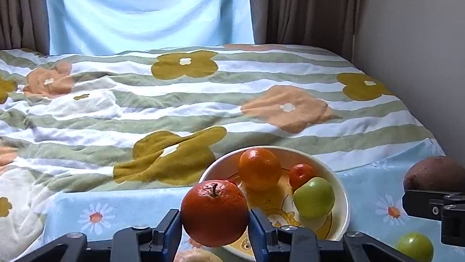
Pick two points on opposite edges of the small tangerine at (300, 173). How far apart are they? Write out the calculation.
Physical span ≈ 3.9 cm
Opposite edges: (289, 182), (311, 166)
Apparent span = sqrt((311 - 289)^2 + (182 - 166)^2) = 27 px
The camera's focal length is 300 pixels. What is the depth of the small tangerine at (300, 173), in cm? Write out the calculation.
Distance from the camera = focal length * physical span / apparent span = 300 * 3.9 / 27 = 43.3 cm
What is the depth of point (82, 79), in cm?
108.4
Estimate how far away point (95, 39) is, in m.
1.49
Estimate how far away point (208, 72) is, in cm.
110.8
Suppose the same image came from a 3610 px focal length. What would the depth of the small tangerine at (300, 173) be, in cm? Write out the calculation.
Distance from the camera = focal length * physical span / apparent span = 3610 * 3.9 / 27 = 521.4 cm
